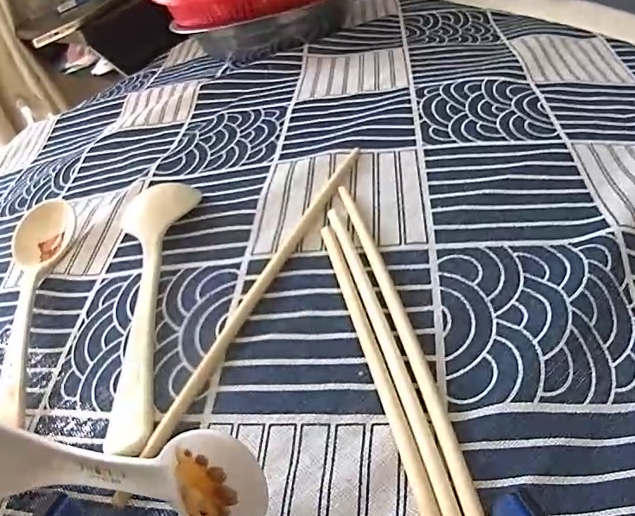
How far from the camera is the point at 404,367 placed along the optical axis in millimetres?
157

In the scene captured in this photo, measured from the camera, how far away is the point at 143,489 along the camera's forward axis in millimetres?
137

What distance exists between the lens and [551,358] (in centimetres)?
15.0

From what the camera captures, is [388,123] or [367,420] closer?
[367,420]

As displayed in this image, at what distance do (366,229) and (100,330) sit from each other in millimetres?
116

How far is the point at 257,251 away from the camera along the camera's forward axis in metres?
0.219

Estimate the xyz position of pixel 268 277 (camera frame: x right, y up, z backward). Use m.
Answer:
(-0.019, -0.007, -0.202)

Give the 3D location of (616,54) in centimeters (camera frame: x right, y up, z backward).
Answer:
(20.6, 14.9, -30.9)

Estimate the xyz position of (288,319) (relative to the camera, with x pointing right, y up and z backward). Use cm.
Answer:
(-1.0, -2.2, -18.7)

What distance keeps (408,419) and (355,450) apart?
1.7 centimetres

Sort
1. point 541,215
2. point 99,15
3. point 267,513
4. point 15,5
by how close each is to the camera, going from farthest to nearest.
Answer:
point 15,5
point 99,15
point 541,215
point 267,513

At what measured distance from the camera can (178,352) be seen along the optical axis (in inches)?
7.35

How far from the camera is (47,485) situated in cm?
14.5

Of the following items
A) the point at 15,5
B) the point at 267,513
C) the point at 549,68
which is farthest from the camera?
the point at 15,5

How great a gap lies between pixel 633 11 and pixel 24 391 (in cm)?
50.8

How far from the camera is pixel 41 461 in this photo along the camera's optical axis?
14.4 cm

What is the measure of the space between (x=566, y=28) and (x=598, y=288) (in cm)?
27.6

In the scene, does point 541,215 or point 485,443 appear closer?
point 485,443

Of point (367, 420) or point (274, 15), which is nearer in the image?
point (367, 420)

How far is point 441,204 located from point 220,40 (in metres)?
0.258

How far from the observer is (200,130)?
0.324 metres

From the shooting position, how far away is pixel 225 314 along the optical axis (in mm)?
196

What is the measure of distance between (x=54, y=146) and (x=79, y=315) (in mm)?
238
